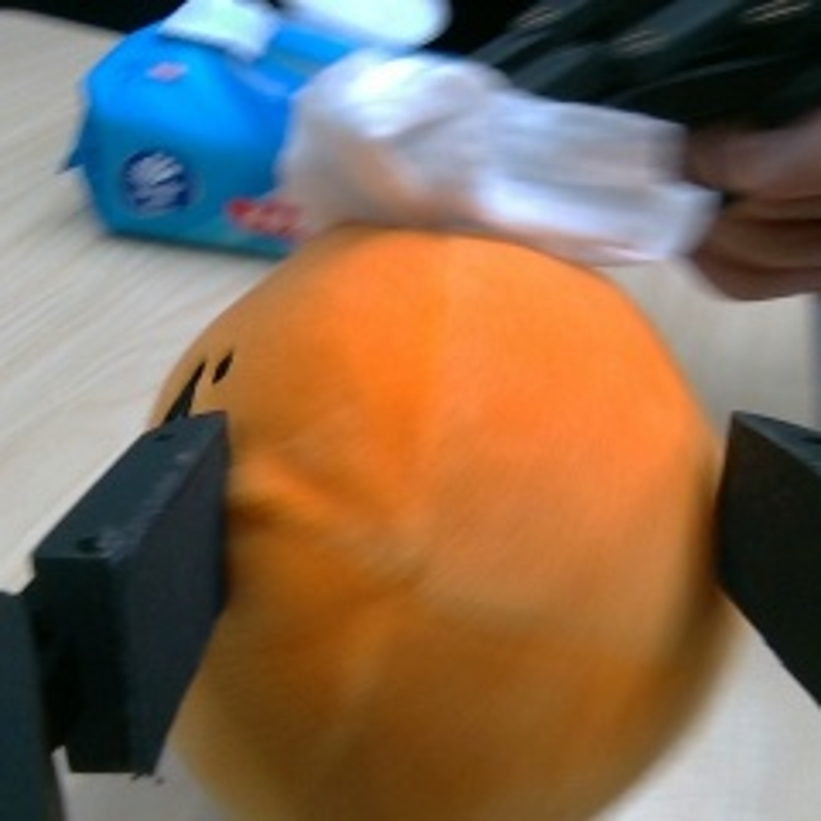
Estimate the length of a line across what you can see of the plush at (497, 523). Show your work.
Physical size ≈ 6.2 cm
Edge pixels: (227, 523), (709, 523)
Size in pixels = 709 - 227 = 482 px
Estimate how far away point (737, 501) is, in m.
0.096
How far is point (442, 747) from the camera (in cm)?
8.4
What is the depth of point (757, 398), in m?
0.300
